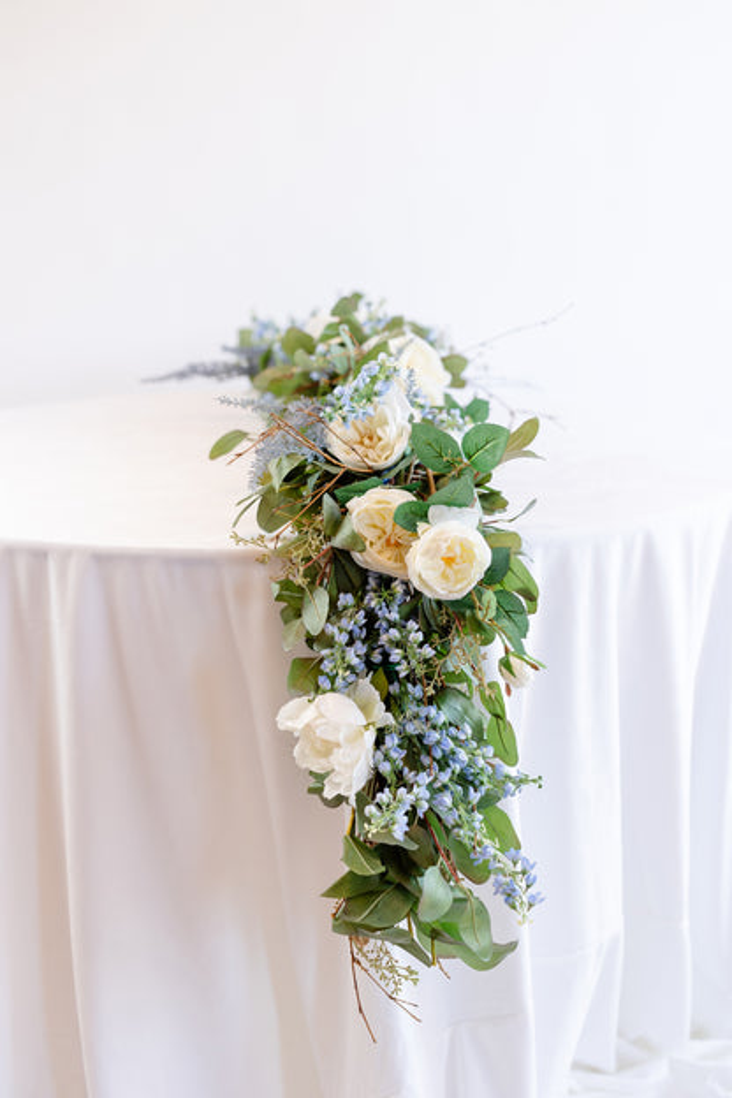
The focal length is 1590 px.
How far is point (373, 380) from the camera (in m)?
1.671
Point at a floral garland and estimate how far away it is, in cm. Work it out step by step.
Location: (396, 622)
Endpoints: (349, 300), (439, 959)
Apparent size = √((439 − 349)² + (959 − 300)²) = 665 px
Actual size ≈ 67.4 cm
Depth = focal length × actual size ÷ apparent size = 1590 × 67.4 ÷ 665 = 161.2 cm
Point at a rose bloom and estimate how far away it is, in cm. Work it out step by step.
Location: (336, 734)
Endpoints: (333, 796), (338, 694)
Apparent size = √((338 − 333)² + (796 − 694)²) = 102 px
Actual size ≈ 10.0 cm
Depth = focal length × actual size ÷ apparent size = 1590 × 10.0 ÷ 102 = 155.9 cm
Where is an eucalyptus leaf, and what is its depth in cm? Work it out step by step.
Location: (379, 908)
Endpoints: (344, 915), (412, 900)
Apparent size = √((412 − 344)² + (915 − 900)²) = 70 px
Actual size ≈ 7.1 cm
Depth = focal length × actual size ÷ apparent size = 1590 × 7.1 ÷ 70 = 161.3 cm
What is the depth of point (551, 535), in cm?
179.2
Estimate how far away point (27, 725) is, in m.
1.816
